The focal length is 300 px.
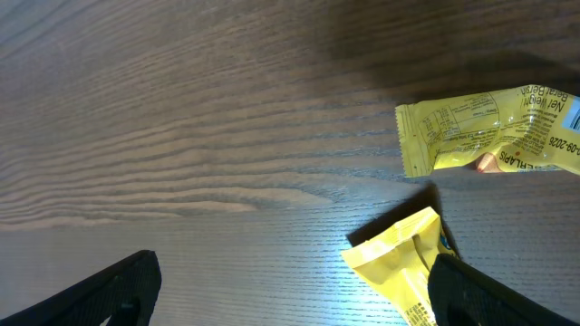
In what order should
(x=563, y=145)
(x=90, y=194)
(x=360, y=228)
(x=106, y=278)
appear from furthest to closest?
(x=90, y=194), (x=360, y=228), (x=563, y=145), (x=106, y=278)

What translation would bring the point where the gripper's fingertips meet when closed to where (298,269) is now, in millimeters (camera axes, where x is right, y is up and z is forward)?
(6, -46, 126)

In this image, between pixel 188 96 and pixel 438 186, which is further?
pixel 188 96

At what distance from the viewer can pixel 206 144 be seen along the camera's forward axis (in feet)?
0.776

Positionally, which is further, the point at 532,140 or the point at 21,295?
the point at 21,295

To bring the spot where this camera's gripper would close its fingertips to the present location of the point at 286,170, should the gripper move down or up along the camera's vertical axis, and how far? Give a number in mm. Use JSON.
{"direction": "up", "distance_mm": 28}

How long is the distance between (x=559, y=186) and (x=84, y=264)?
40.9 cm

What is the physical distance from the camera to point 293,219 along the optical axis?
21.8 cm

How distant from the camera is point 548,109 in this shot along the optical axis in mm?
132

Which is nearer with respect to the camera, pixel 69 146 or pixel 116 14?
pixel 116 14

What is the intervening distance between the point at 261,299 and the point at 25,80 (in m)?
0.333

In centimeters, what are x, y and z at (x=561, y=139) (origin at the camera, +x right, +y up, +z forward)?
(11.9, 1.1, 12.8)

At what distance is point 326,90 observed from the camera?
0.197 metres

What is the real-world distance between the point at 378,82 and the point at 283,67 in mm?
66

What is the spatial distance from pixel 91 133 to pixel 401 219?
0.949 ft

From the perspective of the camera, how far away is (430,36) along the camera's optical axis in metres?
0.171

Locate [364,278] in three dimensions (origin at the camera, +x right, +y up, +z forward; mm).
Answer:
(45, -72, 183)

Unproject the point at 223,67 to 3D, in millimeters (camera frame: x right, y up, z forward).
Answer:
(-52, 73, 222)

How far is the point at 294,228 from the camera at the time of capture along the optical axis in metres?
0.218

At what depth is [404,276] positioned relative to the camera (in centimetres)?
16.7

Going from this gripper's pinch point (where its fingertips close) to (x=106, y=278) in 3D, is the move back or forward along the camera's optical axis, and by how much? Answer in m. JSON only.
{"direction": "back", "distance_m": 0.023}

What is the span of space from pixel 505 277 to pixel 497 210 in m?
0.041

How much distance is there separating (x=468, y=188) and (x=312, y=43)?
0.134 metres

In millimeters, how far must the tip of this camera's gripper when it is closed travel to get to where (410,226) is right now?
105

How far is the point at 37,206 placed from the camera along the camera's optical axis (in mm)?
329

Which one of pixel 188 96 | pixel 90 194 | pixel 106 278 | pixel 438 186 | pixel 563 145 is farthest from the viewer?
pixel 90 194

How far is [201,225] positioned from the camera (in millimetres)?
248
